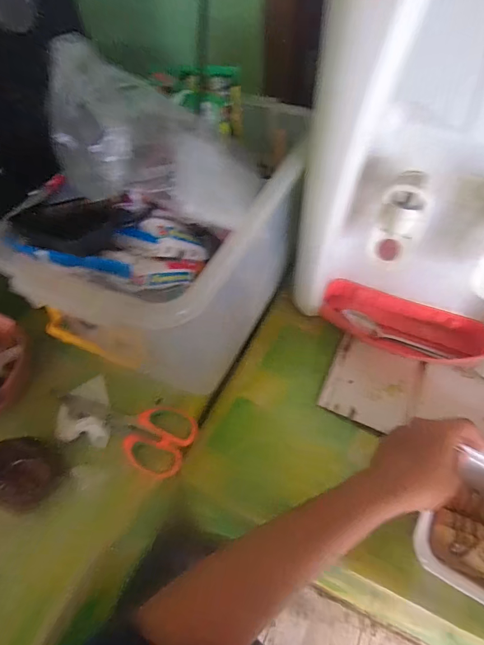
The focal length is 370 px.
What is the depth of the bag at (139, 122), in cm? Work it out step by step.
Endpoints: (49, 44), (260, 189)
Real size ≈ 23.0 cm
Apparent size = √((260 - 49)² + (189 - 44)²) = 256 px
Depth = focal length · real size / apparent size = 370 · 23.0 / 256 = 33.2 cm
